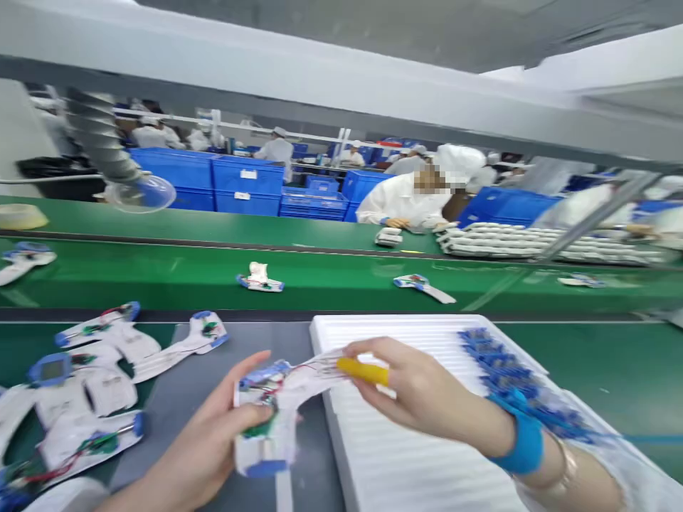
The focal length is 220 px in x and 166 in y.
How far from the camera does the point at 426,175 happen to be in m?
1.212

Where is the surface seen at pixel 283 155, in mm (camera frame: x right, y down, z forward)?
(-891, -1984, 3215)

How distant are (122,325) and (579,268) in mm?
1633

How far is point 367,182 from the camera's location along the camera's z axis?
2066mm

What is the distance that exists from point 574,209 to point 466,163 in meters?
1.175

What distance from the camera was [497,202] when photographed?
9.139 ft

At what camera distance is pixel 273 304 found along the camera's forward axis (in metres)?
0.563

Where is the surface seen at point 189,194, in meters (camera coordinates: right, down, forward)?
(-1.374, -0.741, 1.767)

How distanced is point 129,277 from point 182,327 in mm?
735

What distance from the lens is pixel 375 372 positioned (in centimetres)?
20.3

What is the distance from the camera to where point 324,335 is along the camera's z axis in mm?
398

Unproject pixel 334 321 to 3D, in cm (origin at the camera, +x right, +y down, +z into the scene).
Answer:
(-1.8, 16.3, 41.4)

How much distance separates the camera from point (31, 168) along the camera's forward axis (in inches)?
53.46

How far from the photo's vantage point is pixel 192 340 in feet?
1.098

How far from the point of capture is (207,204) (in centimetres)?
185.7
